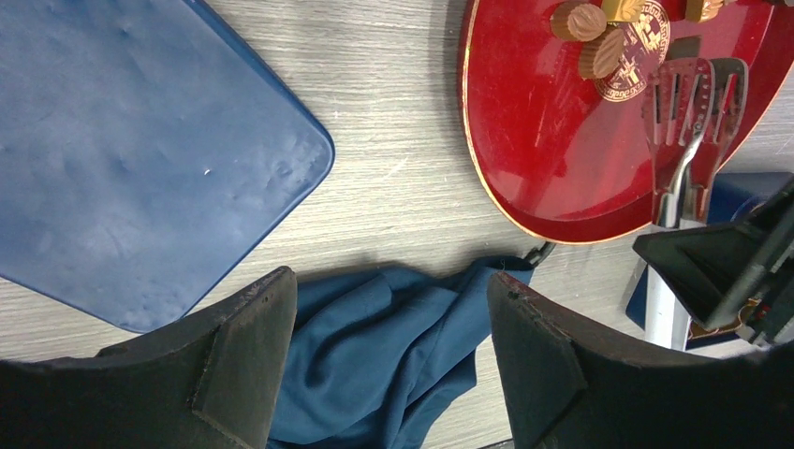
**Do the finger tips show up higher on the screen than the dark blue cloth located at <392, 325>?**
Yes

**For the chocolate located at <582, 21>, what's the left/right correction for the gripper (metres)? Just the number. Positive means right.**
+0.122

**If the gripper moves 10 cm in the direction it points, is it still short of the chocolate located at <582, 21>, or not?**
Yes

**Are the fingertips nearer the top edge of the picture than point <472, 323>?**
Yes

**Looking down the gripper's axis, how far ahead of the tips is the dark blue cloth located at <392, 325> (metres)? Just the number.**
0.055

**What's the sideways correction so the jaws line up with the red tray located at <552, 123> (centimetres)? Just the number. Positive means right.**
+12.1

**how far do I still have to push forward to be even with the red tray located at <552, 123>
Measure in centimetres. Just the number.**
17.6

